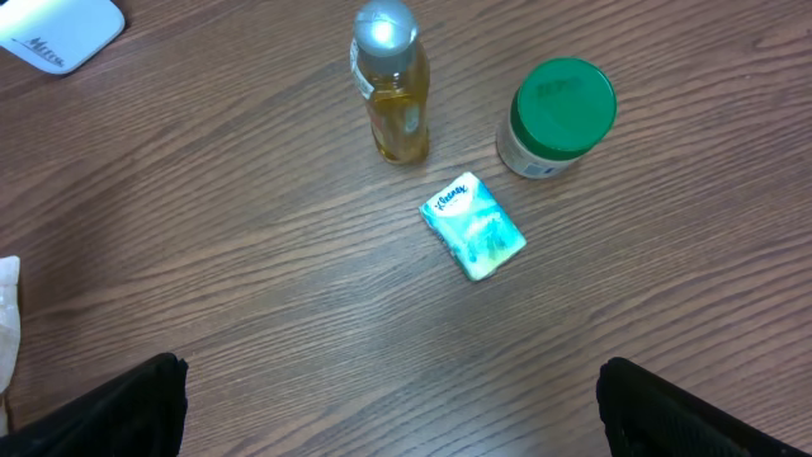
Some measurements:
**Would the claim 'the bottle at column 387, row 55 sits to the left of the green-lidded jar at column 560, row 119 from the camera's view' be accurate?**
yes

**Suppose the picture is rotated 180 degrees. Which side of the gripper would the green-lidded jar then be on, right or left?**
left

